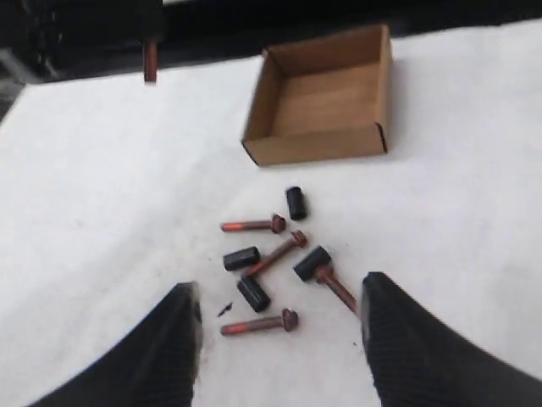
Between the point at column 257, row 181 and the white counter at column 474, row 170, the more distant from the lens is the point at column 257, row 181.
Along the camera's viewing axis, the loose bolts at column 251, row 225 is 435 millimetres out.
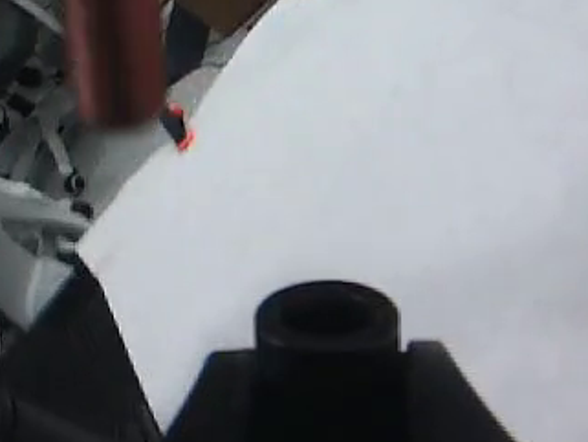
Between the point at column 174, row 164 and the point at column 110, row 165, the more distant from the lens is the point at column 110, row 165.
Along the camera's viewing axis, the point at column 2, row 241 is 1088 millimetres out.
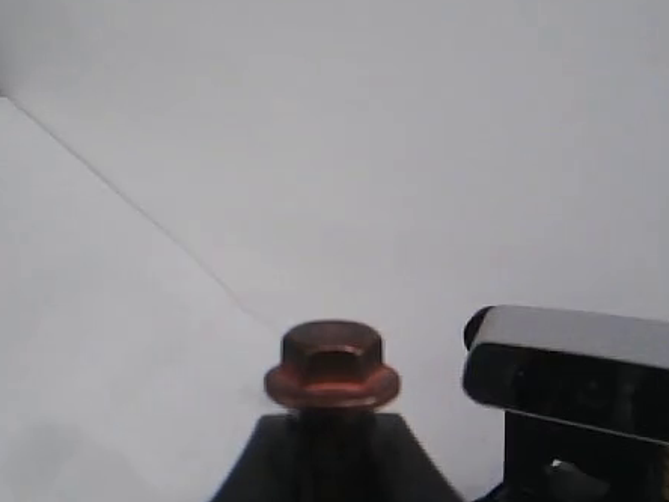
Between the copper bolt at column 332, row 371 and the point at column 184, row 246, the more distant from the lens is the point at column 184, row 246.
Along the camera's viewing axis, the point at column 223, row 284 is 685 millimetres out.
